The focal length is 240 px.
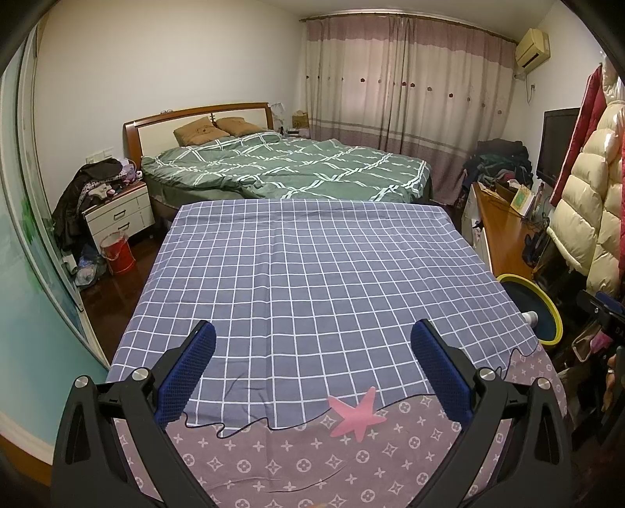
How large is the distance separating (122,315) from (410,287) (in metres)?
1.511

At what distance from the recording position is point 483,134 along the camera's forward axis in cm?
207.2

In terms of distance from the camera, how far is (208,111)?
2046 mm

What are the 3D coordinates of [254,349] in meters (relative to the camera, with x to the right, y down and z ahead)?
(-0.062, 0.101, 0.247)

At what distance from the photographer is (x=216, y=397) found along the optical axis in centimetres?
19.4

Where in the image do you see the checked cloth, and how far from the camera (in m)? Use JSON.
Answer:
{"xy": [313, 274], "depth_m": 0.359}

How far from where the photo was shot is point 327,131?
10.121 ft

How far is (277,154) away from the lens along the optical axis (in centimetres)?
179.8

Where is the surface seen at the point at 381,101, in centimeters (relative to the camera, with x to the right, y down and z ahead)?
(91.7, -200.9, 252.9)

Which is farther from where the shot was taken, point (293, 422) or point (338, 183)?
point (338, 183)

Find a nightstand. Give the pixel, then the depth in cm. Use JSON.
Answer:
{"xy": [117, 215], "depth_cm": 137.1}

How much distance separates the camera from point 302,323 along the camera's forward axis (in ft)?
0.921

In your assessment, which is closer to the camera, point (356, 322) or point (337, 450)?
point (337, 450)

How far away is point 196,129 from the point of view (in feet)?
6.197

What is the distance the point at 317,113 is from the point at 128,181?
265.7 cm

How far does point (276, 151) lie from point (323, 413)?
203.2 cm

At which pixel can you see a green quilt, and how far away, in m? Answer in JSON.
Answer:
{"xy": [293, 168], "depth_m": 1.419}

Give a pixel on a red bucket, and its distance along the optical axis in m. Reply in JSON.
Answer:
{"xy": [117, 254], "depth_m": 1.277}

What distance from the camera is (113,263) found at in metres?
1.279

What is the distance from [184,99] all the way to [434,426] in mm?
2754

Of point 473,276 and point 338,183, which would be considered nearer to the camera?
point 473,276
